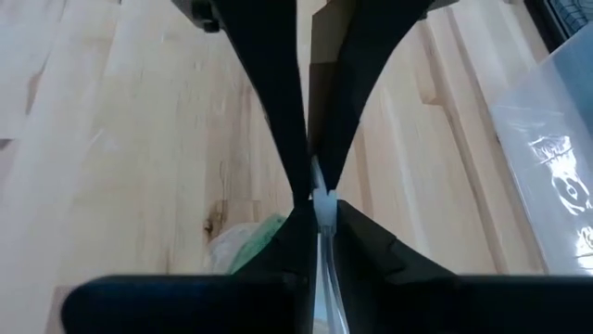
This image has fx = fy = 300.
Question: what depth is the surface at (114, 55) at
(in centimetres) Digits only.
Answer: 26.6

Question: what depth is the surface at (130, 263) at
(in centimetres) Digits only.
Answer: 20.5

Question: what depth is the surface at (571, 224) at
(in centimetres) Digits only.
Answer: 30.3

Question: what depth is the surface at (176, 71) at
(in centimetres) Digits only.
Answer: 27.3

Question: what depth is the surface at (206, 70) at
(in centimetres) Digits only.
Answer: 28.0

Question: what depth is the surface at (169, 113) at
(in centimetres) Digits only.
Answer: 25.6

